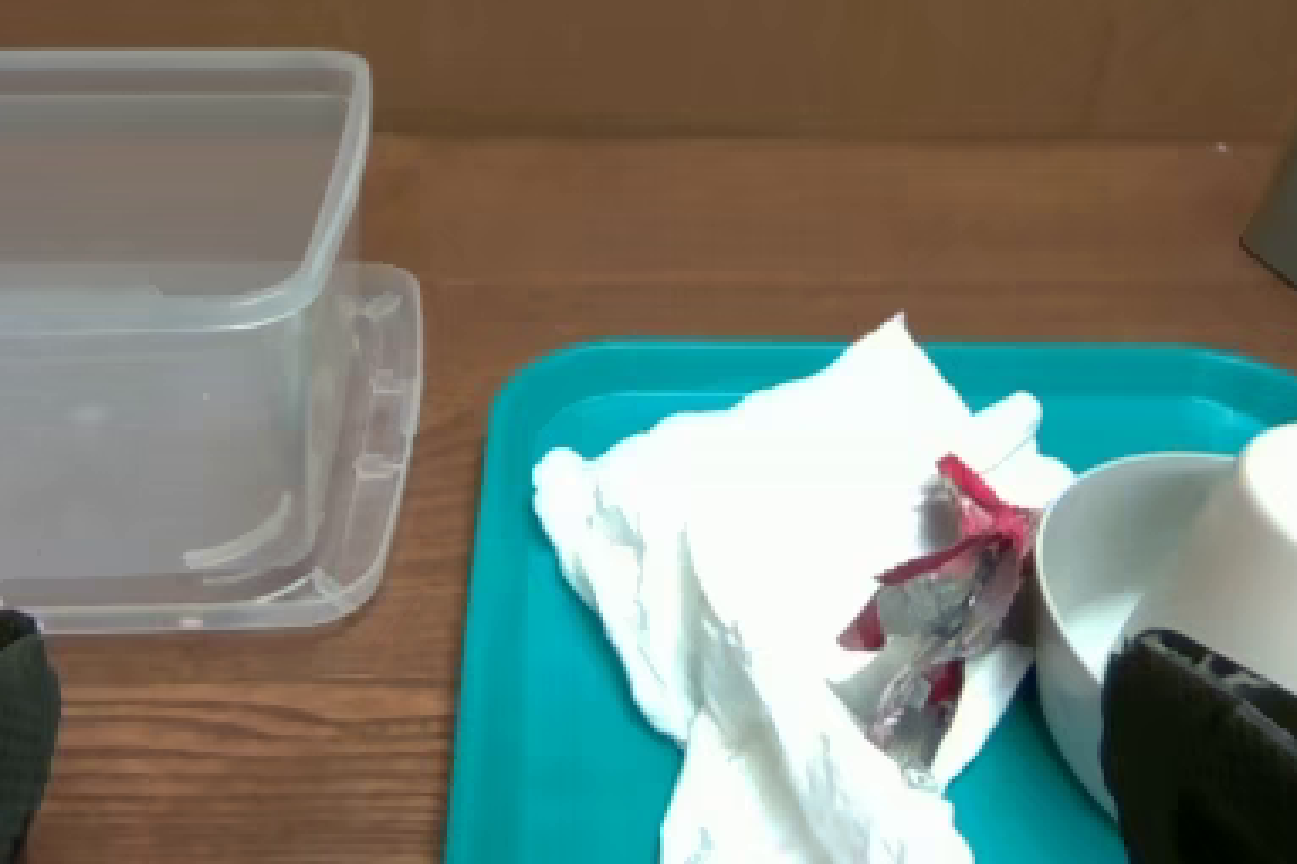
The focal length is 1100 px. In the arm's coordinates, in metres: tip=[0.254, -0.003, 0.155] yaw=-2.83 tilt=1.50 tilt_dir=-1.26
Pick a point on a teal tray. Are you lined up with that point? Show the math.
Teal tray: pixel (563, 760)
Going straight down, the gripper lands: below the picture
Error right in the picture ~ 0.002 m
Error up in the picture ~ 0.110 m
Picture right, in the arm's axes = (cos(yaw), sin(yaw)) = (cos(-2.83), sin(-2.83)) = (-0.952, -0.307)
Picture up, in the arm's axes = (-sin(yaw), cos(yaw)) = (0.307, -0.952)
Move = error right * picture right + error up * picture up = 0.002 * (-0.952, -0.307) + 0.110 * (0.307, -0.952) = (0.032, -0.105) m
Target = tip + move = (0.254, -0.003) + (0.032, -0.105) = (0.286, -0.108) m
Distance to move = sqrt(0.032**2 + (-0.105)**2) = 0.110 m
Lined up (within 0.02 m)? 0.110 >= 0.02, so no
